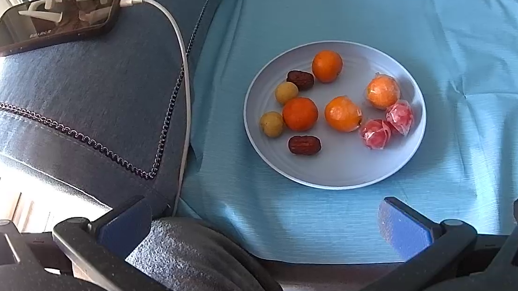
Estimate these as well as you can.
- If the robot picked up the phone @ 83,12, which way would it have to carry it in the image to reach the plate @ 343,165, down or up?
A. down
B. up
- A
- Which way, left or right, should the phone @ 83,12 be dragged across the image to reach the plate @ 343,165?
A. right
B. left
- A
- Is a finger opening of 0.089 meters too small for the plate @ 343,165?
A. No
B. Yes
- B
